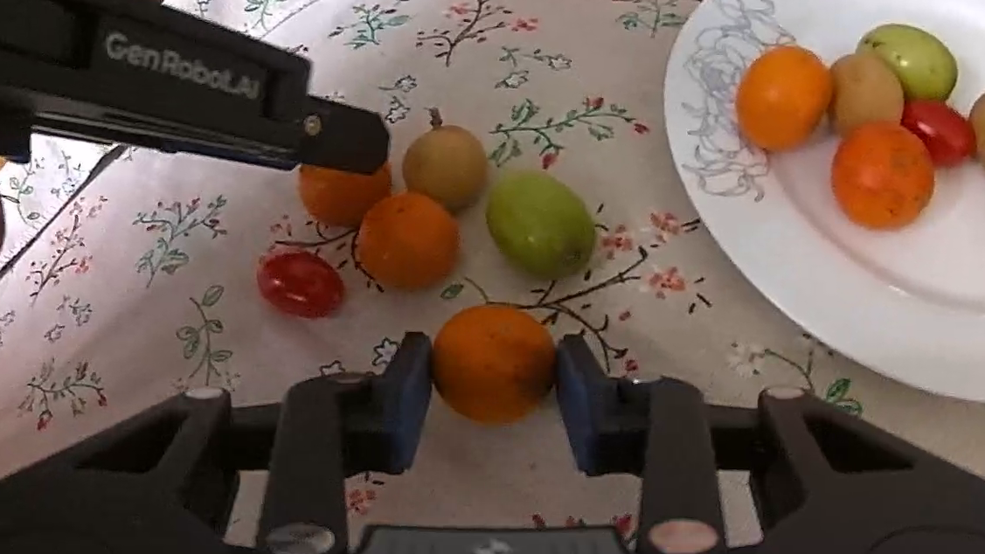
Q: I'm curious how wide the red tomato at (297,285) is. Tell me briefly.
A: 21 millimeters wide.
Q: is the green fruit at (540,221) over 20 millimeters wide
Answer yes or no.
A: Yes.
